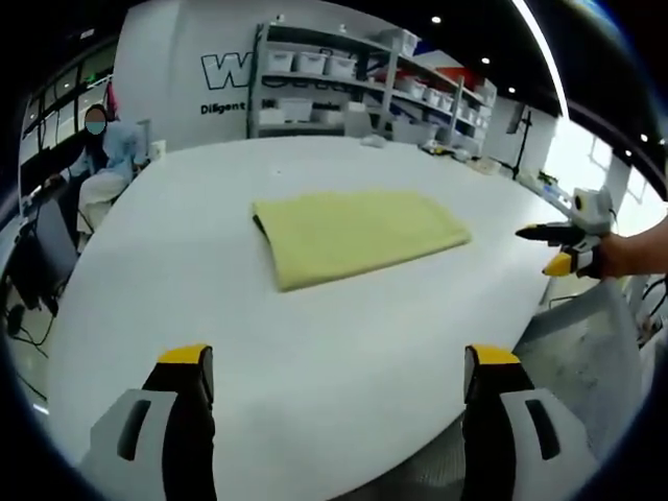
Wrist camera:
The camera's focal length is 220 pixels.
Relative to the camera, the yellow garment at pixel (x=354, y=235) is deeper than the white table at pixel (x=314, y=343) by 5.7 in.
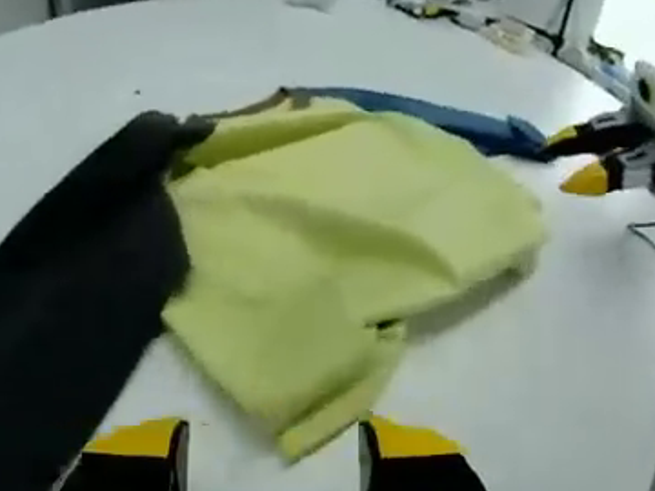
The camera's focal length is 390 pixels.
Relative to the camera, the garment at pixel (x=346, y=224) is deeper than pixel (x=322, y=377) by 2.8 in.
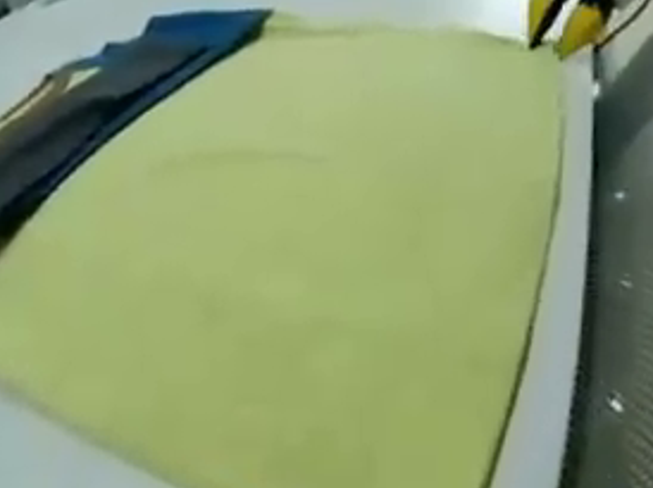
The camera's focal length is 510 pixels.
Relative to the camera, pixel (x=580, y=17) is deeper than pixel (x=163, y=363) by 5.7 in.
